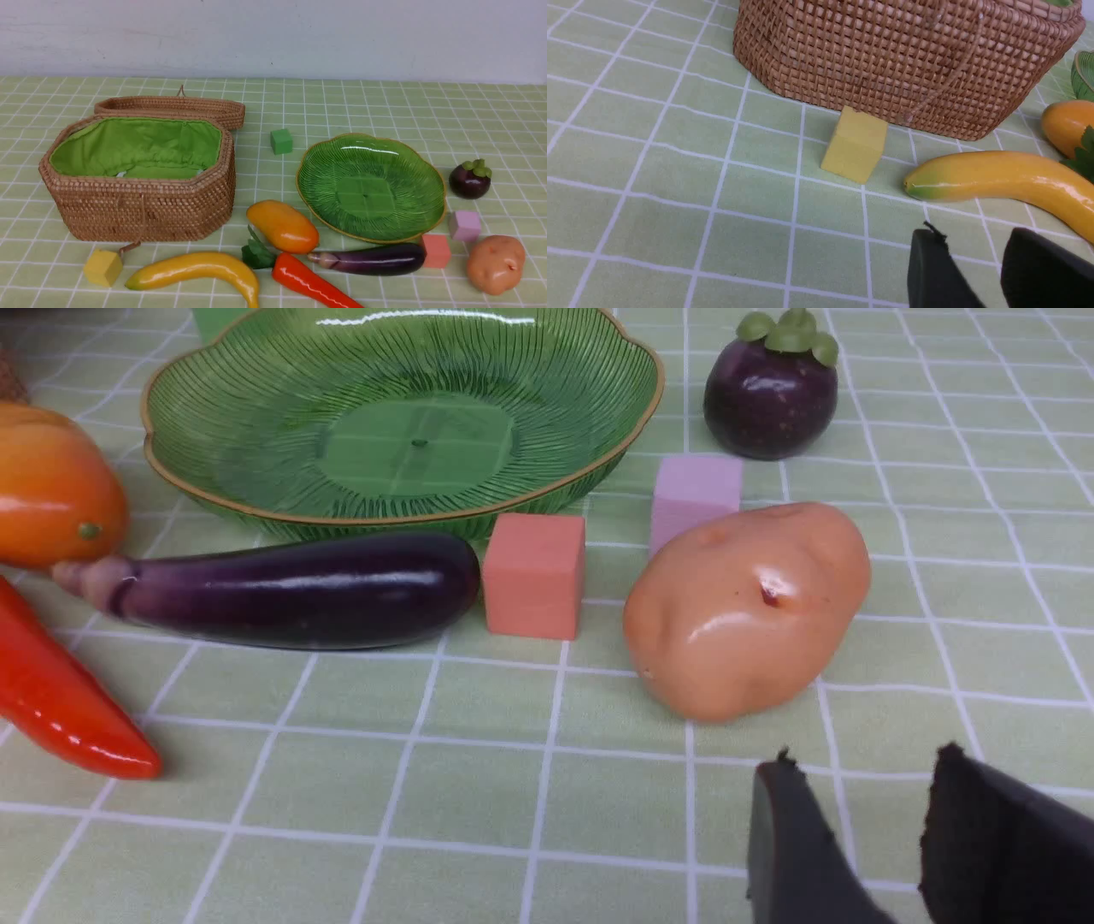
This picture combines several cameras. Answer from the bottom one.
<question>For a 10 cm opening, is the potato at (x=744, y=607) narrow enough? Write 1 for yes and 0 for no.</question>
<answer>1</answer>
<question>Estimate depth: the potato at (x=744, y=607). [centimetres]</question>
<answer>22.9</answer>
